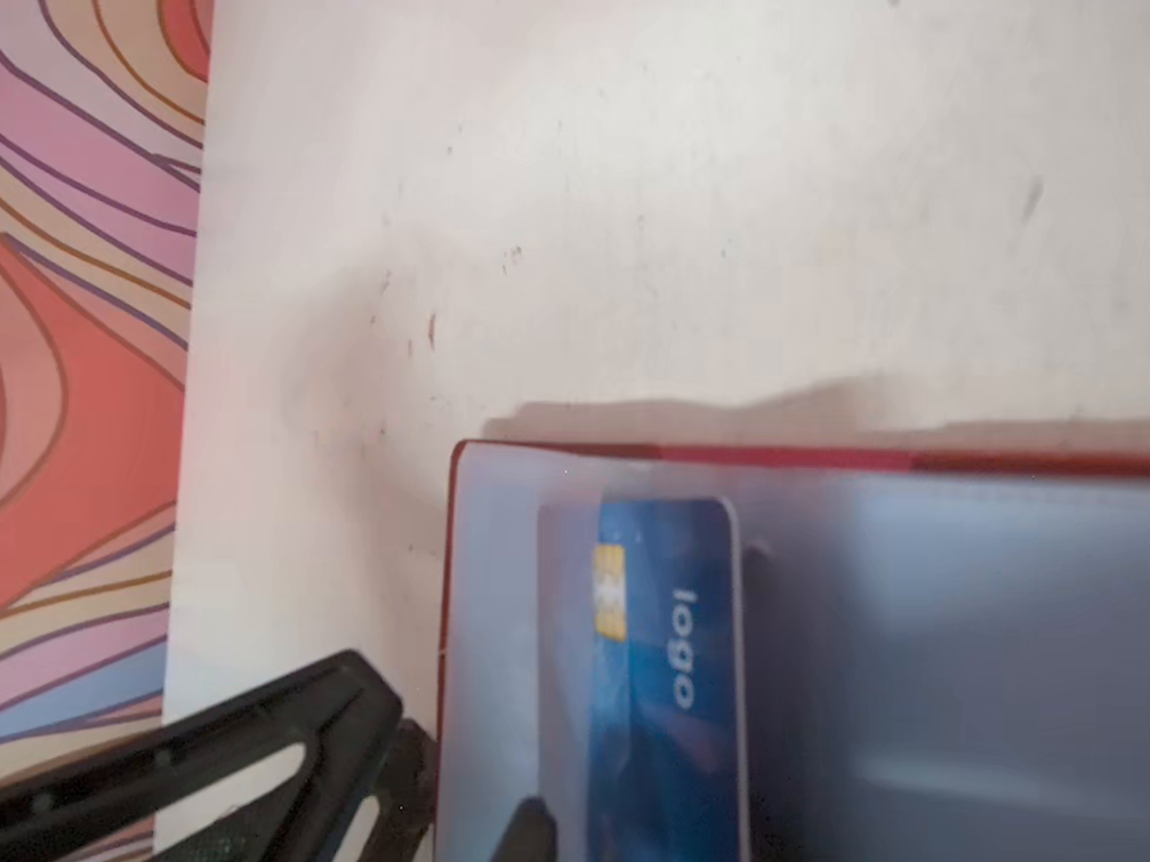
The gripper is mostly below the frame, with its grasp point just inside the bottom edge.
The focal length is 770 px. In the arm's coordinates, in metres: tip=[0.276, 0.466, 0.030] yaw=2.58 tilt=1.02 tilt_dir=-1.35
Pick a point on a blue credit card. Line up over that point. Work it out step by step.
Blue credit card: at (675, 622)
Going straight down, the gripper lands at: (640, 840)
Gap right in the picture ≈ 0.012 m
Gap up in the picture ≈ 0.025 m
Picture right, in the arm's axes = (cos(yaw), sin(yaw)) = (cos(2.58), sin(2.58)) = (-0.846, 0.533)
Picture up, in the arm's axes = (-sin(yaw), cos(yaw)) = (-0.533, -0.846)
Move = gap right · picture right + gap up · picture up = 0.012 · (-0.846, 0.533) + 0.025 · (-0.533, -0.846) = (-0.023, -0.015) m
New position = tip + move = (0.276, 0.466) + (-0.023, -0.015) = (0.253, 0.451) m
Distance to move = √((-0.023)² + (-0.015)²) = 0.027 m
Lined up already (within 0.02 m)? 0.027 ≥ 0.02, so no
